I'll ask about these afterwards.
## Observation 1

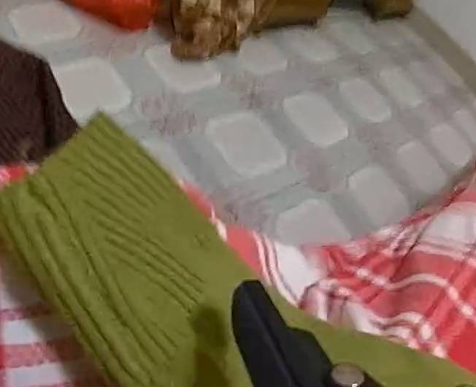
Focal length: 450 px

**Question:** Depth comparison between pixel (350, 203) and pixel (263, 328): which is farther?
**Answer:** Pixel (350, 203), I'd say.

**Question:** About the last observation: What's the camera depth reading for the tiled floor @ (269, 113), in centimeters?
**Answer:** I'd say 118.1 centimetres.

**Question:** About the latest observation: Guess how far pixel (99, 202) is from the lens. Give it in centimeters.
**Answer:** Maybe 12.5 centimetres.

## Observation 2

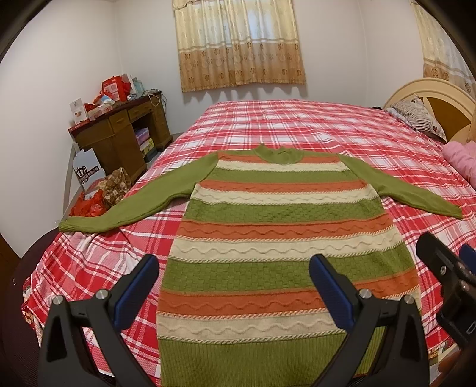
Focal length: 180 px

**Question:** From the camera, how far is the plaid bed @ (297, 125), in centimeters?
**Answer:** Approximately 66.2 centimetres.

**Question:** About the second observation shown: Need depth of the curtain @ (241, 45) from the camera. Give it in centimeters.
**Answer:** Looks like 144.1 centimetres.

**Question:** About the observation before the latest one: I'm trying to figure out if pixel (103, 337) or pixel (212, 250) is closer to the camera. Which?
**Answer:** pixel (103, 337)

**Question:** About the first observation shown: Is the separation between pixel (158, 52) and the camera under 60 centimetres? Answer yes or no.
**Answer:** no

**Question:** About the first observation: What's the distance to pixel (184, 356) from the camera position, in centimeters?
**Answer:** 11.3 centimetres or so.

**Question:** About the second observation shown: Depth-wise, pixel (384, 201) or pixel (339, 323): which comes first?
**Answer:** Pixel (339, 323) is nearer.

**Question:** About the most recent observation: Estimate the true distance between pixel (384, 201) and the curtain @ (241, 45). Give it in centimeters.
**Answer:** Roughly 206.7 centimetres.

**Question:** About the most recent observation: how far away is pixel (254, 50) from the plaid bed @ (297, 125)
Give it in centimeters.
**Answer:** It's about 156.4 centimetres.

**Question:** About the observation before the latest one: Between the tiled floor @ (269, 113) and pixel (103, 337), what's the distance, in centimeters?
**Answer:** I get 110.7 centimetres.

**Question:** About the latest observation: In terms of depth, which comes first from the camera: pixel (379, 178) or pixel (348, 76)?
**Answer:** That would be pixel (379, 178).

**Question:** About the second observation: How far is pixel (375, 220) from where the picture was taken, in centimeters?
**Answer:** Approximately 25.5 centimetres.

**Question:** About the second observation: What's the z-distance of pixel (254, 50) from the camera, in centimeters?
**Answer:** Looks like 147.5 centimetres.

